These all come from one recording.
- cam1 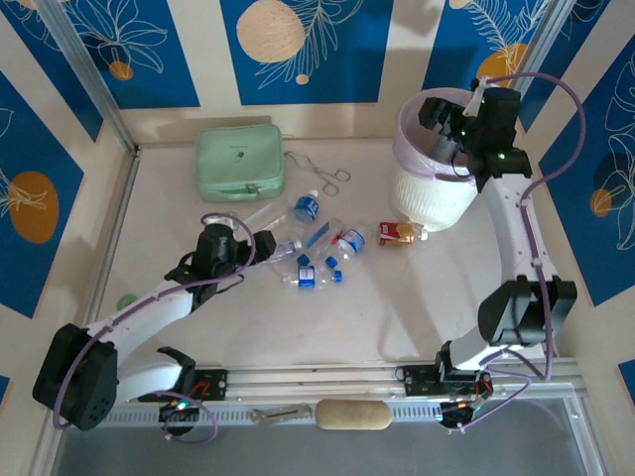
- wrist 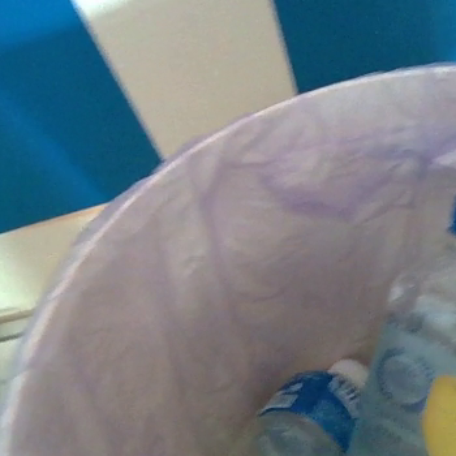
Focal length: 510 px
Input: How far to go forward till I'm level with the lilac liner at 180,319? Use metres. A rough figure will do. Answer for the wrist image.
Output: 0.13
